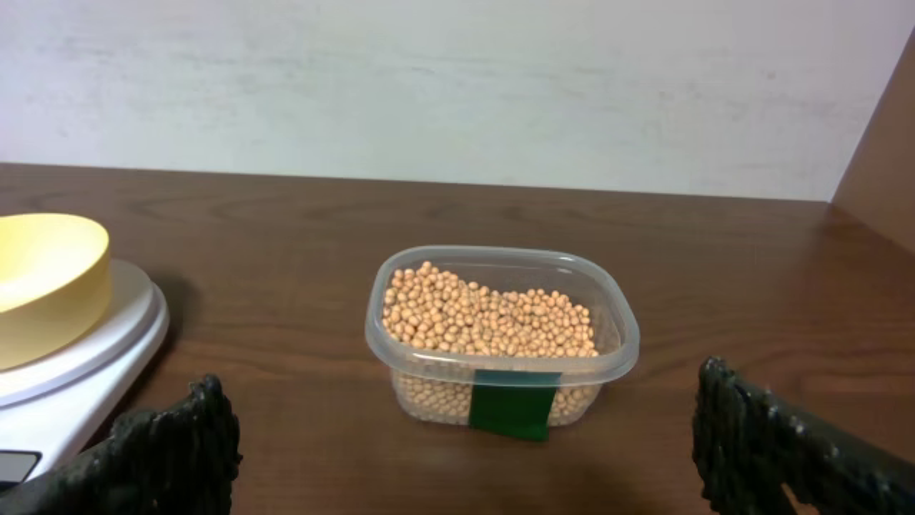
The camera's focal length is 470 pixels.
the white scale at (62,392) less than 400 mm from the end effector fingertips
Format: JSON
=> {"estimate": true}
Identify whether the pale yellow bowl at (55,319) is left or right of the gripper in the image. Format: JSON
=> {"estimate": "left"}
